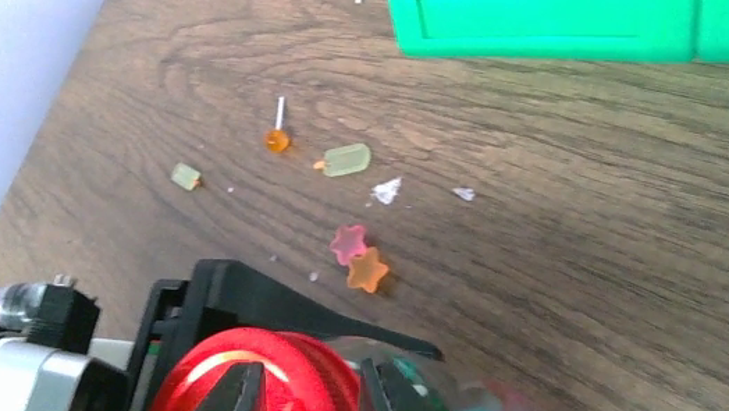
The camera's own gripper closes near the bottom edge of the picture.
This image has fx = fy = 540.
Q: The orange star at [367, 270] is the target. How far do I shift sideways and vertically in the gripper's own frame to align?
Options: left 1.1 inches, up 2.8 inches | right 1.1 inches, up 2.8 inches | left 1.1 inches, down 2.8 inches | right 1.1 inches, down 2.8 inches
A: right 1.1 inches, down 2.8 inches
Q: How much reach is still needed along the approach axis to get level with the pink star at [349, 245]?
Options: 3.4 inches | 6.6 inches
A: 6.6 inches
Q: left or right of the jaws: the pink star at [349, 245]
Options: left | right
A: right
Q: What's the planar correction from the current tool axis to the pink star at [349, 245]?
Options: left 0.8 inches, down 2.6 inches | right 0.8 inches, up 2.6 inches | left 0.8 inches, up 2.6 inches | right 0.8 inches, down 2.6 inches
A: right 0.8 inches, down 2.6 inches
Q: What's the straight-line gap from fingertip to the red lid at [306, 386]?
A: 0.4 inches
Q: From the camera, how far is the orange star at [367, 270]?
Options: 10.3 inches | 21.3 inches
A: 10.3 inches
